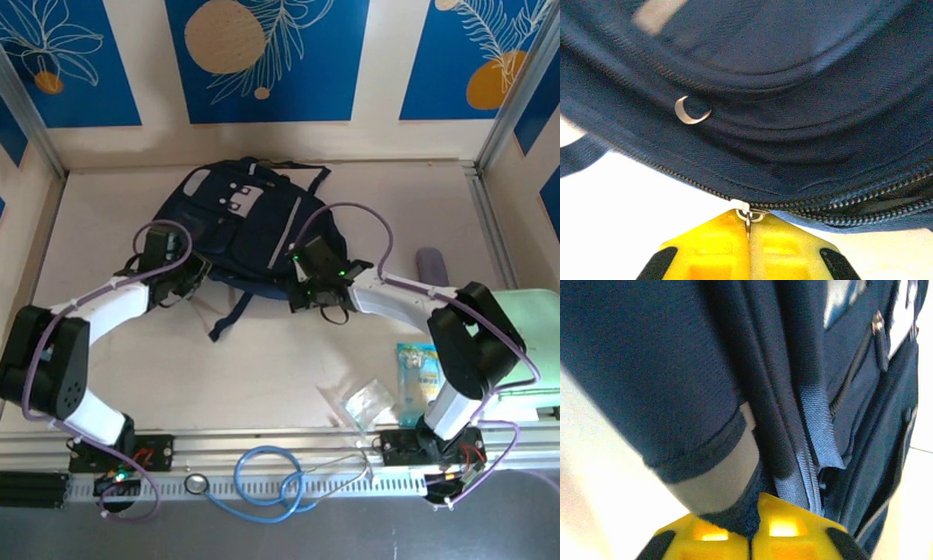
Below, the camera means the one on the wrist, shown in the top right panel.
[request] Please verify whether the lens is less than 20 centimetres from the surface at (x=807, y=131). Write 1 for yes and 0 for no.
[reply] 1
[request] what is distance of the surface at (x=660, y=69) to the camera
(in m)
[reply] Roughly 0.140 metres.
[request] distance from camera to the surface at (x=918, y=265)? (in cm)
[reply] Roughly 12.9 centimetres.
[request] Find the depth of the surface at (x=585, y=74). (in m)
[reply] Roughly 0.138 metres.
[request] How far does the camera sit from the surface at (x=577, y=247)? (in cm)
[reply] Roughly 18.2 centimetres.
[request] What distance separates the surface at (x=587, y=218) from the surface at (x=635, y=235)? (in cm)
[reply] Roughly 4.6 centimetres.
